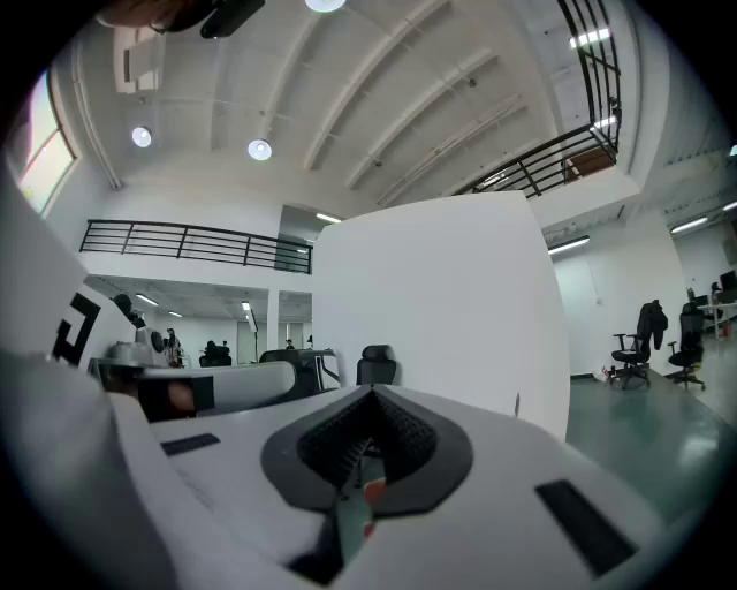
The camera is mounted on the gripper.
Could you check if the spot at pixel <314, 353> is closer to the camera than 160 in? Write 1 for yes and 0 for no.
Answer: 1
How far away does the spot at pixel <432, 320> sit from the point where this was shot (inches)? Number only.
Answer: 51.7
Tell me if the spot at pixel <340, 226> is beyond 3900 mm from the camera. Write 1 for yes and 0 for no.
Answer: 0
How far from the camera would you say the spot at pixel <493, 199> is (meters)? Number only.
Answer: 0.948
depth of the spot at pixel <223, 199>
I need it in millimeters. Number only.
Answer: 3147
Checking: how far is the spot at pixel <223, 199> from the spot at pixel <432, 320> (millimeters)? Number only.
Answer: 5127
